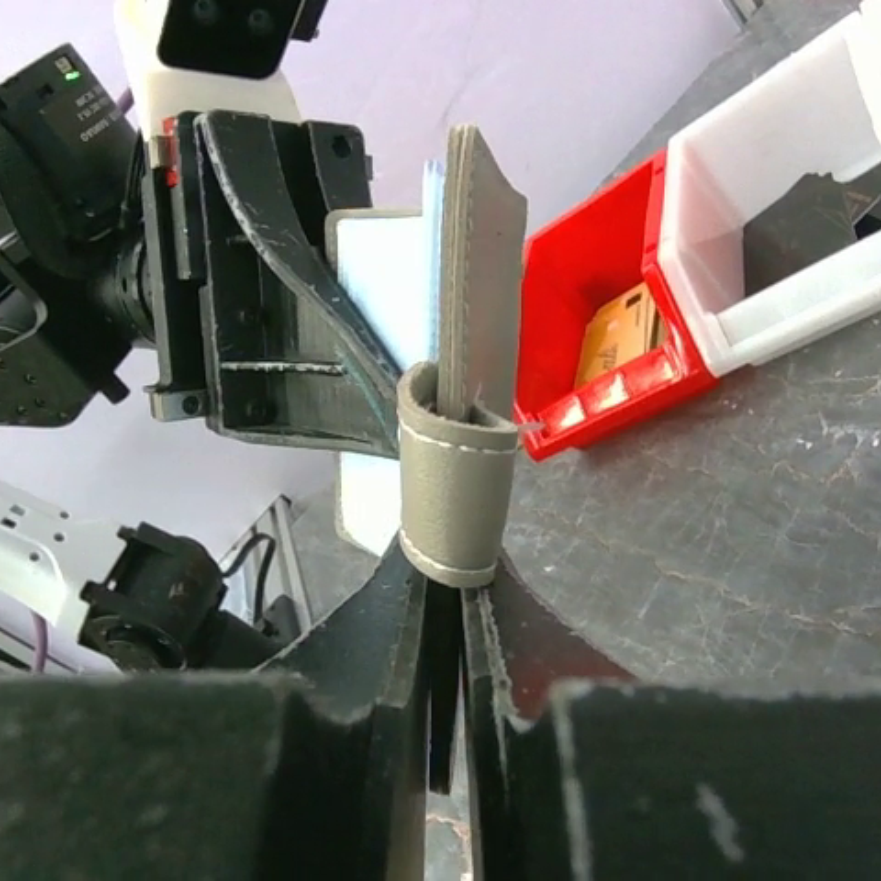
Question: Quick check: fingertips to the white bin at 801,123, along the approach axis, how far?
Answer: About 35.5 cm.

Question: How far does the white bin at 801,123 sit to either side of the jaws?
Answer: Right 20.4 cm.

